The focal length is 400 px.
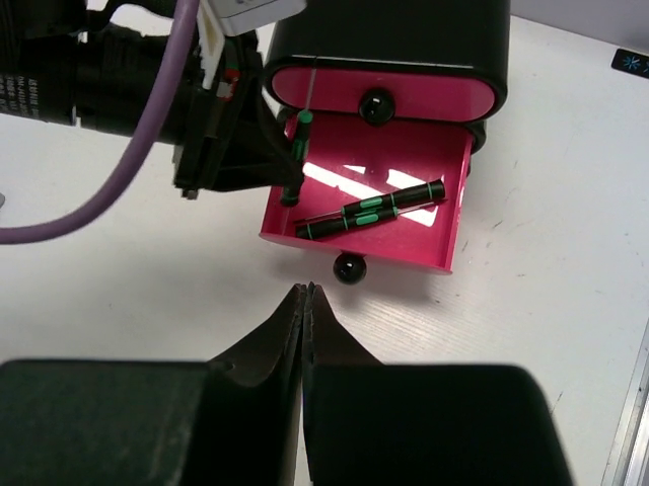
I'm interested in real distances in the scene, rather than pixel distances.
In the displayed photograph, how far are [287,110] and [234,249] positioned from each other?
0.552 feet

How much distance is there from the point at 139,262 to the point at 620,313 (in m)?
0.519

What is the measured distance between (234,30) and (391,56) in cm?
14.3

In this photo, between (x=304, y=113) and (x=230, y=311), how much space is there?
23.8 centimetres

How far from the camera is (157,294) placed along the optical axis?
0.449m

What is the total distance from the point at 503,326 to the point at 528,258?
0.260 ft

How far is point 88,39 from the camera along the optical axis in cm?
19.9

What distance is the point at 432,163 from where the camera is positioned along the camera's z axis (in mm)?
383

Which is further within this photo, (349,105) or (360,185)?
(360,185)

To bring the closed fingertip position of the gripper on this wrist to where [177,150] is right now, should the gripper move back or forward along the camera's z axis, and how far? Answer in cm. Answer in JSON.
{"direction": "forward", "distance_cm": 9.7}

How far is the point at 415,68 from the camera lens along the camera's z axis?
0.292 meters

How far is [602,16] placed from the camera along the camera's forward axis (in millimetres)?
476

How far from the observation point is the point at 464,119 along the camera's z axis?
334 millimetres

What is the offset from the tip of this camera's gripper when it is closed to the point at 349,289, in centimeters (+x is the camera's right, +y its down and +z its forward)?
(3.3, 2.6, 27.8)

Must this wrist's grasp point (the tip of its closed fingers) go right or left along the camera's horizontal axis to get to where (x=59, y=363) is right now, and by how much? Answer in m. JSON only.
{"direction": "left", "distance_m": 0.017}

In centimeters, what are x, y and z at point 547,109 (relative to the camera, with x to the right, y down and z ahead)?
(26.6, -16.7, 47.1)

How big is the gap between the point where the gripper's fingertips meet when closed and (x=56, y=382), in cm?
11.8

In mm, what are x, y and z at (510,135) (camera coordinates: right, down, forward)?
(219, -135, 466)

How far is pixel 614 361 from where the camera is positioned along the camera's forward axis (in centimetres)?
37.8

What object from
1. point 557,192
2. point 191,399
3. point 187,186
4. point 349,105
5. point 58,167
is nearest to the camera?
point 191,399

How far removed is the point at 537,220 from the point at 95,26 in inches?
16.76

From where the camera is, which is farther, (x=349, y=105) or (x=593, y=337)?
(x=593, y=337)

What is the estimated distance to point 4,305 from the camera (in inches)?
18.33

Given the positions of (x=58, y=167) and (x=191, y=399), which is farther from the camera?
(x=58, y=167)

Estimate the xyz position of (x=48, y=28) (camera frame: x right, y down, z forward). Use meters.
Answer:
(-0.123, -0.098, 0.175)

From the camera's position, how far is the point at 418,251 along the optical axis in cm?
37.2

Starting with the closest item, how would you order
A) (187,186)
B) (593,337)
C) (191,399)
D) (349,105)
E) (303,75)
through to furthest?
1. (191,399)
2. (187,186)
3. (303,75)
4. (349,105)
5. (593,337)
